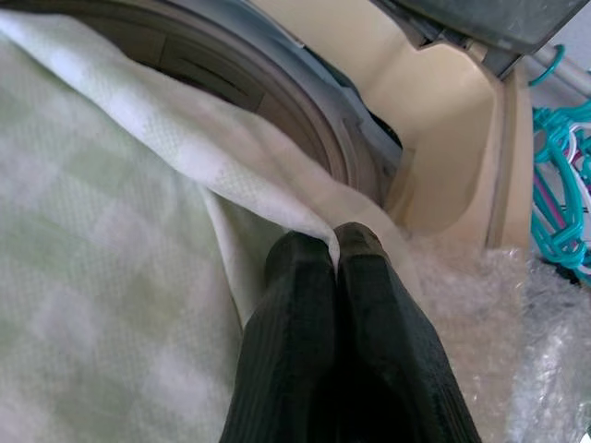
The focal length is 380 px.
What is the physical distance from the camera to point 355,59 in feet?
1.210

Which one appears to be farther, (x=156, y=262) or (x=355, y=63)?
(x=355, y=63)

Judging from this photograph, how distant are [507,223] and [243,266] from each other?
0.630ft

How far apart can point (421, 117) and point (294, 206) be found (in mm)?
309

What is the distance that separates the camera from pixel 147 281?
0.261ft

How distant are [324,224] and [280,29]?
380mm

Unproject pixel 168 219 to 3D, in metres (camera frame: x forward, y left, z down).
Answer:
(0.085, 0.029, 0.000)

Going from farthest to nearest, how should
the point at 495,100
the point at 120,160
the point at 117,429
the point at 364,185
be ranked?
the point at 364,185, the point at 495,100, the point at 120,160, the point at 117,429

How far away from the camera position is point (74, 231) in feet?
0.254

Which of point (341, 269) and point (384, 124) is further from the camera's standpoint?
point (384, 124)

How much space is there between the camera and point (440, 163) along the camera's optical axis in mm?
305

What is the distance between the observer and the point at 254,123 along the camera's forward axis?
0.341 feet

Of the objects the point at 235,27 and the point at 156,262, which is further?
the point at 235,27

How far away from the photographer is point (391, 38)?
334 millimetres

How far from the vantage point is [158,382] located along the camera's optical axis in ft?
0.230

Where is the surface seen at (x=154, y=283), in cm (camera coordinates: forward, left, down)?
(8.0, 3.0, 1.4)

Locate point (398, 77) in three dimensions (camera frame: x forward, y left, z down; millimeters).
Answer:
(350, -95, -131)

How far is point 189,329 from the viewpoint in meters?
0.075

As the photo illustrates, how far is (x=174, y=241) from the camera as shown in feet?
0.274

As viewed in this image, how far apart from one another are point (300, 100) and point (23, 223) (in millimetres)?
401

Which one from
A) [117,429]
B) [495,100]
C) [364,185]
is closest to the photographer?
[117,429]

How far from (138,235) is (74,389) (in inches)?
1.24

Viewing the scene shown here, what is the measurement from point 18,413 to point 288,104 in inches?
17.03
